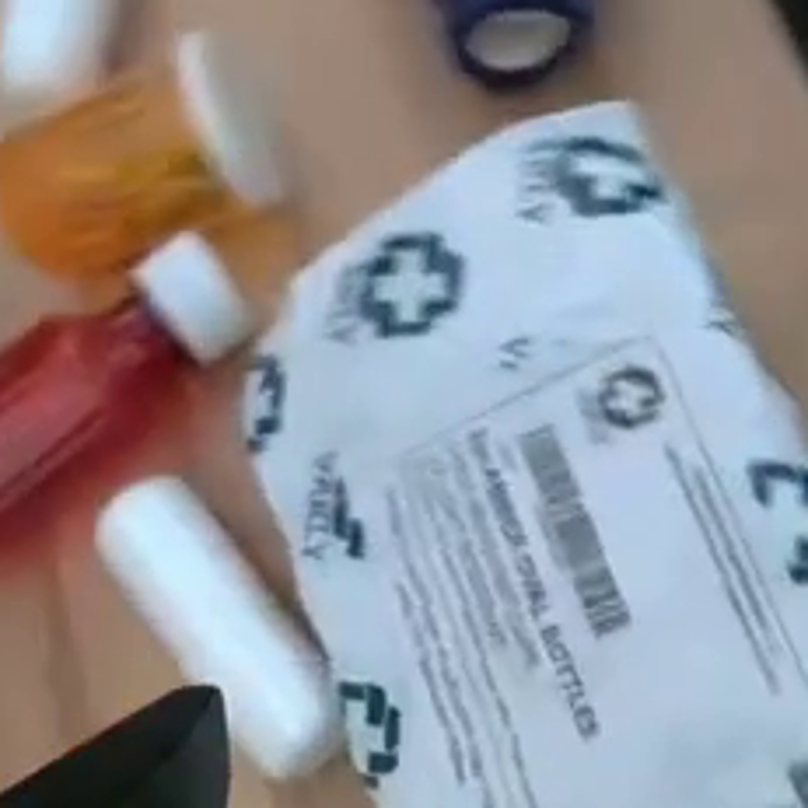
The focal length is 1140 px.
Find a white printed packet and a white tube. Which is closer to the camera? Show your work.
White printed packet: pixel (606, 613), depth ≈ 20.8 cm
White tube: pixel (194, 589), depth ≈ 25.7 cm
Depths: 20.8 < 25.7
Answer: white printed packet
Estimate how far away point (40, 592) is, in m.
0.286
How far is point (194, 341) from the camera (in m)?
0.274
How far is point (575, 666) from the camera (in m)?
0.209
